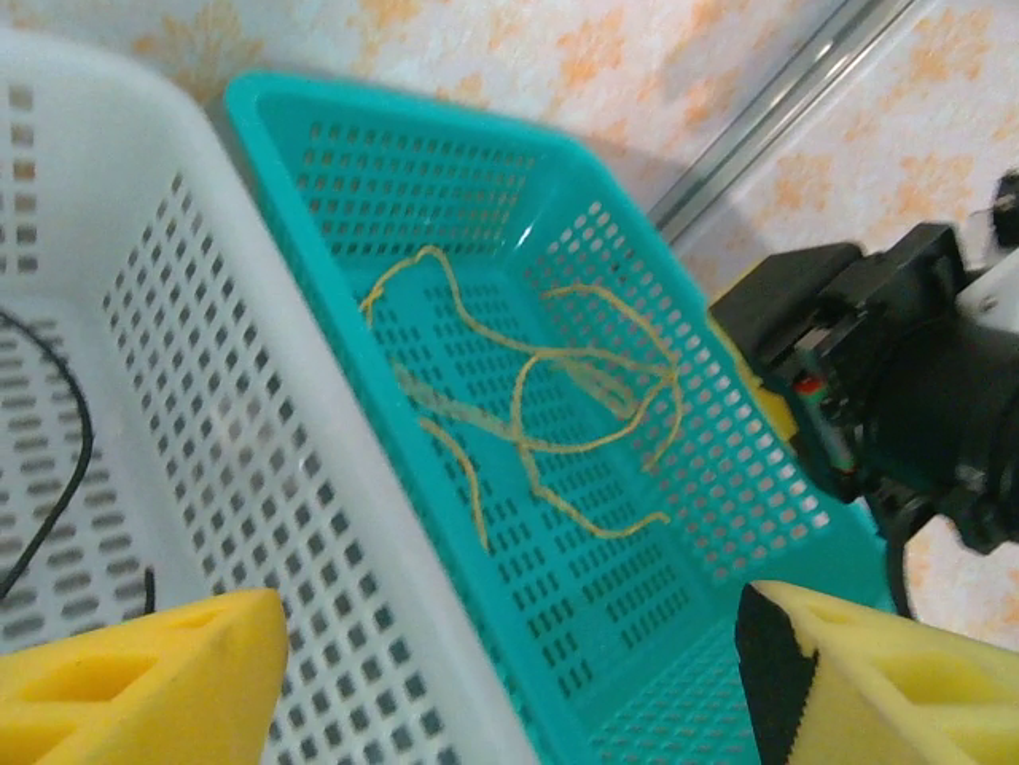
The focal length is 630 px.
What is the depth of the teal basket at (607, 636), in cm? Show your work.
Real size ≈ 33.7 cm
Edges: (429, 100), (749, 728)
Size in pixels = √((749 - 429)² + (728 - 100)²) = 705 px
Distance from the camera = focal length · real size / size in pixels = 630 · 33.7 / 705 = 30.1 cm
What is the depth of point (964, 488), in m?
0.175
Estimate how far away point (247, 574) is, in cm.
21.6
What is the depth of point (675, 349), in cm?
39.8
